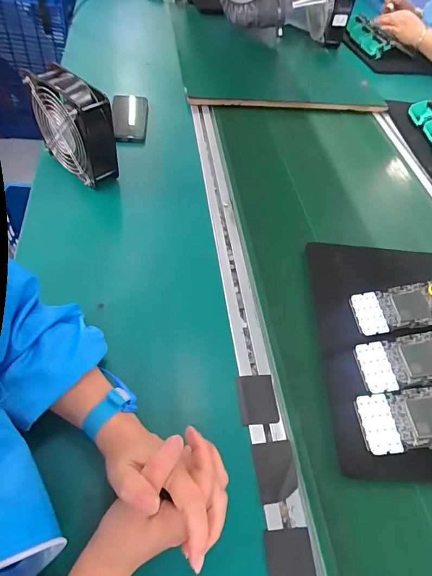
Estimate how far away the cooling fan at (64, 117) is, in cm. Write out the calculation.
Edge pixels: (53, 63), (95, 187)
Actual size ~ 22.0 cm
Apparent size = sqrt((95 - 53)**2 + (187 - 63)**2) = 131 px
Focal length ~ 380 px
Distance from the camera = focal length * actual size / apparent size = 380 * 22.0 / 131 = 63.8 cm
